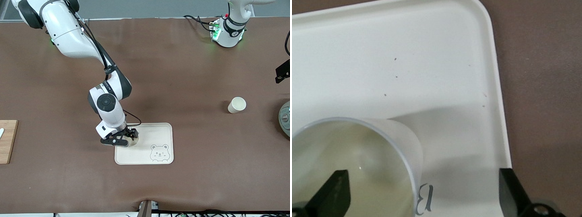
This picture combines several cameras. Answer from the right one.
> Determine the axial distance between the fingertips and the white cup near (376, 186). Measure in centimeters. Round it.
About 3 cm.
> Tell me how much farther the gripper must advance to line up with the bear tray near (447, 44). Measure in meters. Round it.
About 0.05 m.
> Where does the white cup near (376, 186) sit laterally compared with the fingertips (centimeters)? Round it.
4 cm left.
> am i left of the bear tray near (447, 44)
Yes.
